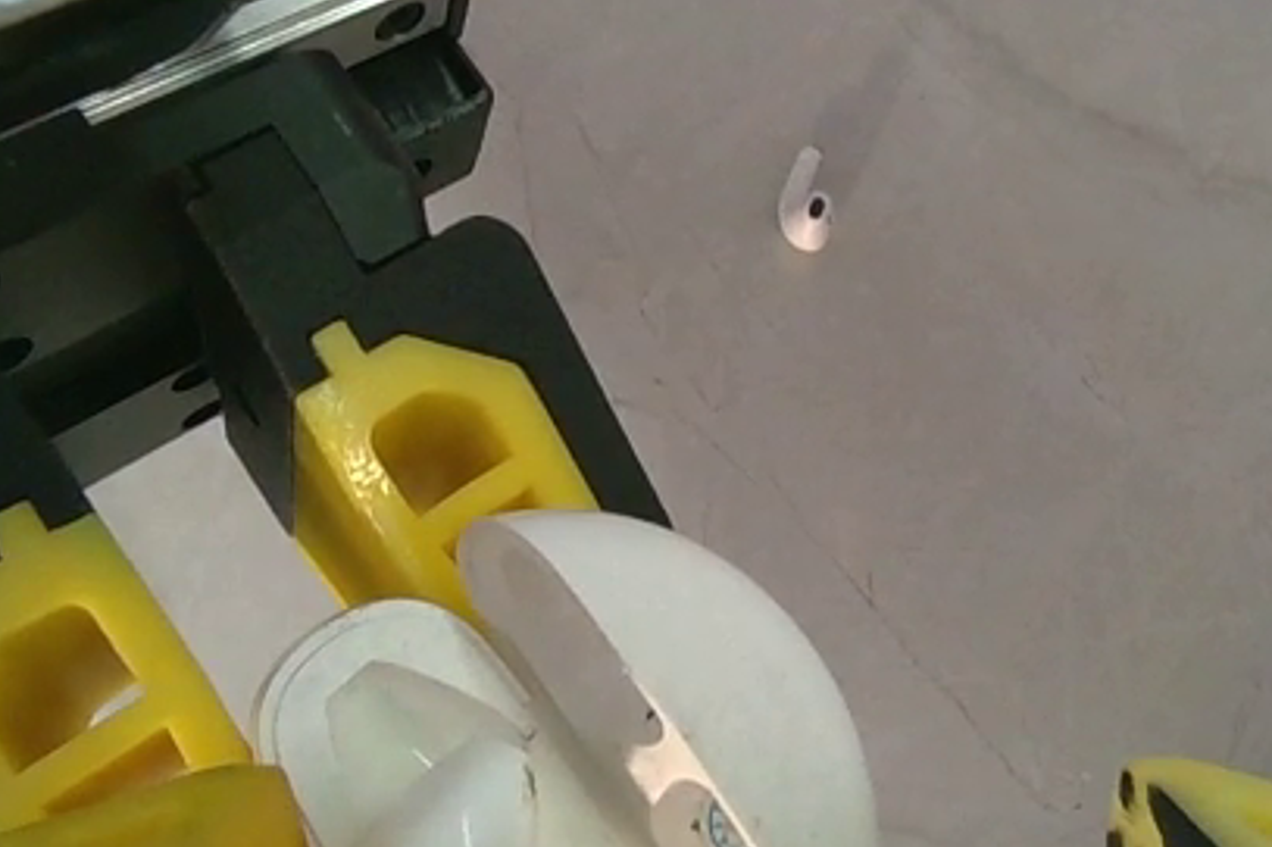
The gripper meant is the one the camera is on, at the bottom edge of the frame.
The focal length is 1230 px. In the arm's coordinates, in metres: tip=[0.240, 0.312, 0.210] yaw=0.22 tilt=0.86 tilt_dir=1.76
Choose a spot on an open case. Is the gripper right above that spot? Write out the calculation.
Open case: pixel (698, 673)
Spot straight below the gripper: (702, 827)
Error right in the picture ≈ -0.001 m
Error up in the picture ≈ 0.010 m
Picture right, in the arm's axes = (cos(yaw), sin(yaw)) = (cos(0.22), sin(0.22)) = (0.976, 0.218)
Picture up, in the arm's axes = (-sin(yaw), cos(yaw)) = (-0.218, 0.976)
Move = error right × picture right + error up × picture up = -0.001 × (0.976, 0.218) + 0.010 × (-0.218, 0.976) = (-0.003, 0.010) m
Target = tip + move = (0.240, 0.312) + (-0.003, 0.010) = (0.237, 0.322) m
Length of the move = √((-0.003)² + 0.010²) = 0.010 m
Lined up (within 0.02 m)? 0.010 < 0.02, so yes
